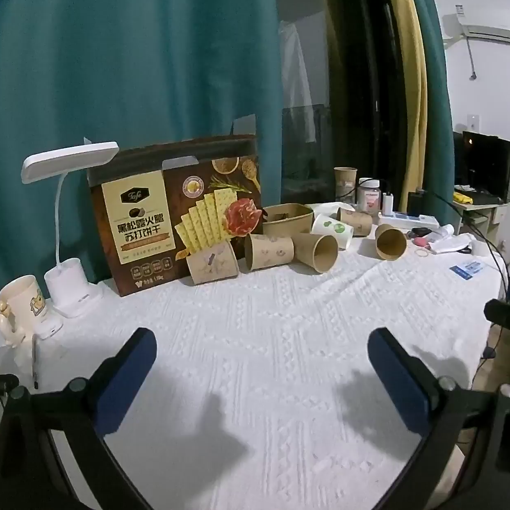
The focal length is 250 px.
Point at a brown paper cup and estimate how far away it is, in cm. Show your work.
Location: (322, 255)
Endpoints: (294, 251), (337, 254)
Apparent span = sqrt((337 - 294)**2 + (254 - 251)**2) = 43 px
Physical span ~ 8.7 cm
Distance from the camera = focal length * physical span / apparent span = 250 * 8.7 / 43 = 50.6 cm
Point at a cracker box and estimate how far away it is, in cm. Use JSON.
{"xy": [155, 216], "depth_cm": 41.8}
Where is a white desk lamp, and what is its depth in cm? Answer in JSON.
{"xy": [73, 294], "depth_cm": 38.5}
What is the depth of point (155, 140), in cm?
46.8
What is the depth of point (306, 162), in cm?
144.1
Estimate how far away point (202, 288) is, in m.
0.450
